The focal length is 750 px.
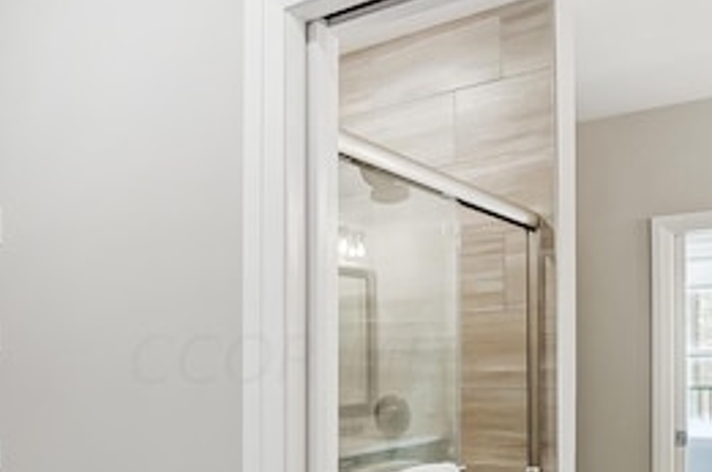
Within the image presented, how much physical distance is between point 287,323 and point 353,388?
731mm

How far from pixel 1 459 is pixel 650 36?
319 cm

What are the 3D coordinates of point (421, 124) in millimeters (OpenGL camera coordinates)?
(256, 435, -3229)

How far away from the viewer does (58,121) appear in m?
1.86

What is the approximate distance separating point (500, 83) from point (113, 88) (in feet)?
5.89

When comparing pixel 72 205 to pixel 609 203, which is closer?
pixel 72 205

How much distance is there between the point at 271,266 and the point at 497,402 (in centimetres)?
172

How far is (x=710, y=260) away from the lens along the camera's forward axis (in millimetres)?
6995

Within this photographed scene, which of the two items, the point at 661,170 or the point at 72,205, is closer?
the point at 72,205

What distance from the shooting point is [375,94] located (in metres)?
3.29

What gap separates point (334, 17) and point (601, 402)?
11.4 feet

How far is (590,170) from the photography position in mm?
4659

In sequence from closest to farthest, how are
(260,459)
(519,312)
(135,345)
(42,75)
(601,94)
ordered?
(260,459) < (135,345) < (42,75) < (519,312) < (601,94)

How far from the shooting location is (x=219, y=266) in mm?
1498

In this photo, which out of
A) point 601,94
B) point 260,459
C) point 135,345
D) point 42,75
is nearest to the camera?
point 260,459

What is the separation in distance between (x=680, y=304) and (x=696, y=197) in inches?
23.4

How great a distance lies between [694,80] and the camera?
4.12 m

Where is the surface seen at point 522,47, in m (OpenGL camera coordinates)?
(0.63, 0.70, -3.12)

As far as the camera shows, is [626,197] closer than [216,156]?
No

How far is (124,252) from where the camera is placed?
1665mm

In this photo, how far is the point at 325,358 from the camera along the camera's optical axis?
1426mm

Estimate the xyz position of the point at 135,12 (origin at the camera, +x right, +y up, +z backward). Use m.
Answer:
(-0.50, 0.48, -1.73)

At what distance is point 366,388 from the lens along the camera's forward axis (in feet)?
6.92
